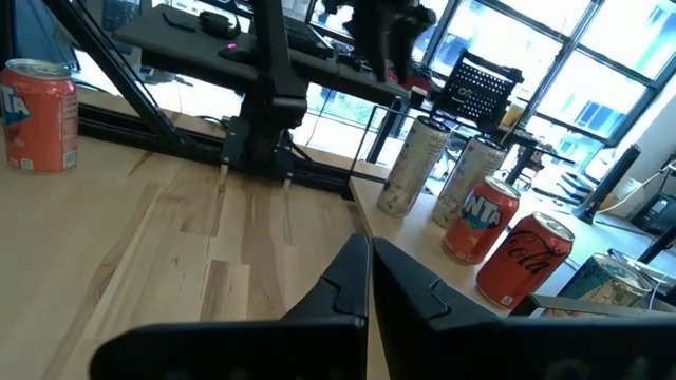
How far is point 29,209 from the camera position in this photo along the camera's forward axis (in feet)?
1.192

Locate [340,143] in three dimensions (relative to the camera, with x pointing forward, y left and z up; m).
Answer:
(3.096, 0.033, 0.434)

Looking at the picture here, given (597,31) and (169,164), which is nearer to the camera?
(169,164)

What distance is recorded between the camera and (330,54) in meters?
0.999

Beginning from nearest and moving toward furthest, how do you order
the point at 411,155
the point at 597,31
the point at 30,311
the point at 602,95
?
1. the point at 30,311
2. the point at 411,155
3. the point at 597,31
4. the point at 602,95

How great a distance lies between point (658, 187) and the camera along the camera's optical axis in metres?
4.279

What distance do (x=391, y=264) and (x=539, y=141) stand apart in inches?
121.49

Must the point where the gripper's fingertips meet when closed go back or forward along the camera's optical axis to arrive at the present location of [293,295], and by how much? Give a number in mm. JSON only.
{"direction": "forward", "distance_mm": 289}

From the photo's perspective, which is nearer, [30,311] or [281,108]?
[30,311]

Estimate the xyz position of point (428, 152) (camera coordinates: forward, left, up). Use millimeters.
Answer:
(494, -121, 56)

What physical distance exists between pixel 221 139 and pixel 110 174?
202 millimetres

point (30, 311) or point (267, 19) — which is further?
point (267, 19)

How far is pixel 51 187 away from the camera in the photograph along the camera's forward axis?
15.84 inches

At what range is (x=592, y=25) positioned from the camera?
3715 mm

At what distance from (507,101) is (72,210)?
2484 millimetres

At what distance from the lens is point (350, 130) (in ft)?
11.451

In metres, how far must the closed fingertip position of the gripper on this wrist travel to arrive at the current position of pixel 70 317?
0.314

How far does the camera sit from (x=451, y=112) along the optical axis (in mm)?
2291

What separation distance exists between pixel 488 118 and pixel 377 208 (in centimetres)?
210.5

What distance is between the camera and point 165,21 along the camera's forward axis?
1.041 metres

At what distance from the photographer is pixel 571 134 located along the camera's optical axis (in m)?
4.329

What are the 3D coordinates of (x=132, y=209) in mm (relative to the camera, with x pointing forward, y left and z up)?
(420, 262, -23)

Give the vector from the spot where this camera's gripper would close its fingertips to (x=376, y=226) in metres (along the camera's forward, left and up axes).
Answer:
(0.401, -0.037, -0.034)

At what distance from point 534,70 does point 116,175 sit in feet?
14.333

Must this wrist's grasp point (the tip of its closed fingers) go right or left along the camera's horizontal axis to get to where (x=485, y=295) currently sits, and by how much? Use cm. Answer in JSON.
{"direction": "right", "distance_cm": 17.3}

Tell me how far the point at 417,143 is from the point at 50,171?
0.474 metres

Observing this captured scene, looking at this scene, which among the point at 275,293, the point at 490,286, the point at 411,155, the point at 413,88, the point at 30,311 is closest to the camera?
the point at 30,311
